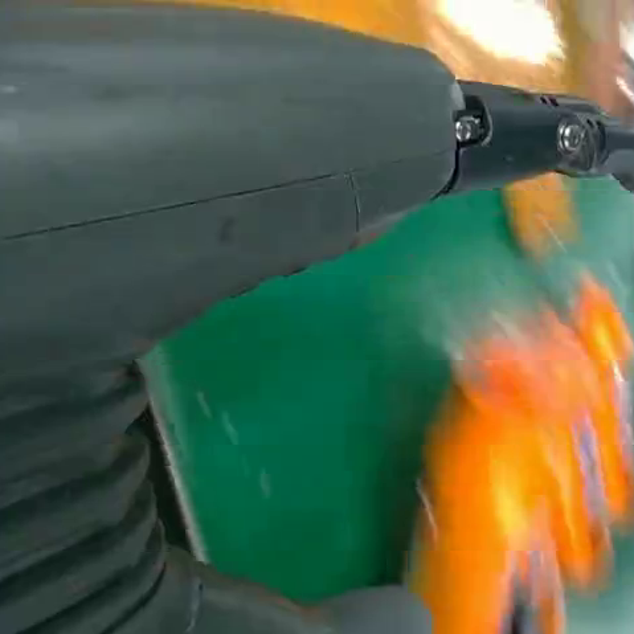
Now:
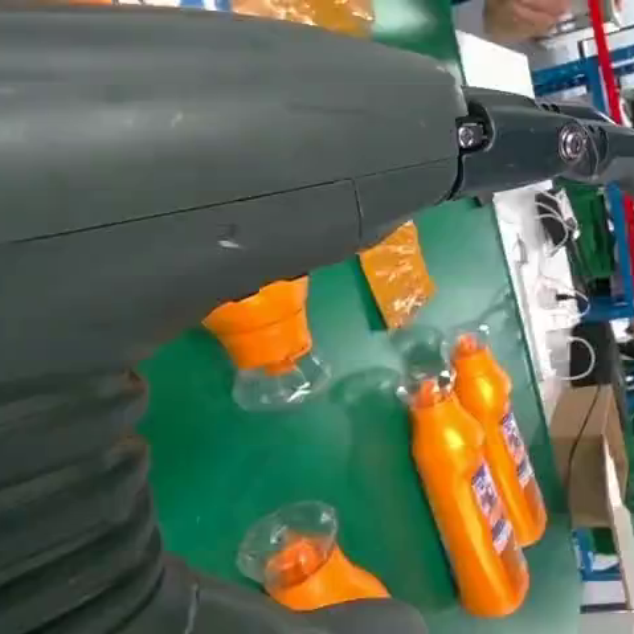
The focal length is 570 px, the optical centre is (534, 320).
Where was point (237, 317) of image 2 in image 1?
hidden
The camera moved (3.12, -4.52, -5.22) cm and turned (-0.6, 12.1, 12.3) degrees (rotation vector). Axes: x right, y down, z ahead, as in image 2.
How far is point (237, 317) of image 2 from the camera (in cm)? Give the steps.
Match in image 1: hidden, so can't triangulate
Depth ≈ 31.3 cm
